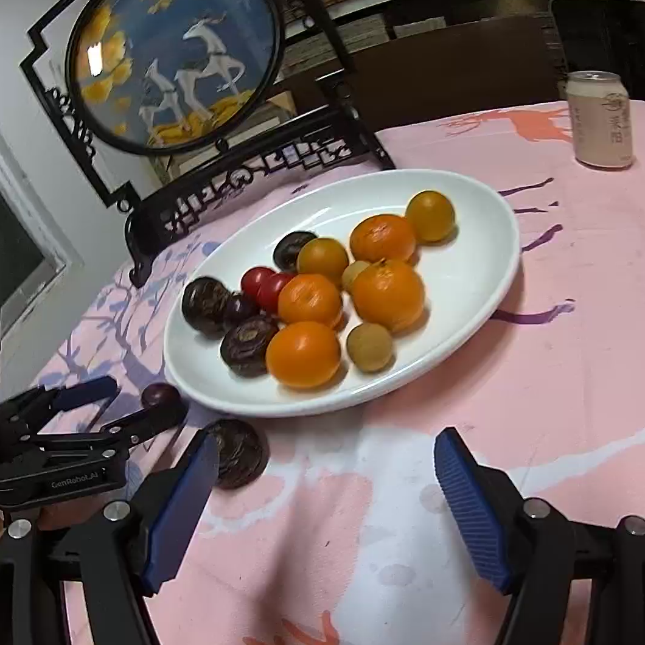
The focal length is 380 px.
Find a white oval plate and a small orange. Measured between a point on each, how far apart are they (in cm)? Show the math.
White oval plate: pixel (467, 274), depth ≈ 22.0 cm
Small orange: pixel (305, 351), depth ≈ 18.6 cm
Offset in the image plane ≈ 10.8 cm
Depth offset = 22.0 − 18.6 = 3.4 cm
Straight-line distance = √(offset in the image plane² + depth offset²) = √(10.8² + 3.4²) = 11.3 cm
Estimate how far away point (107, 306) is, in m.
0.49
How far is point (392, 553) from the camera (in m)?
0.13
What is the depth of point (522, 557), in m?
0.06
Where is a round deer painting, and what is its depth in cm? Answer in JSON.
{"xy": [173, 52], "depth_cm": 34.6}
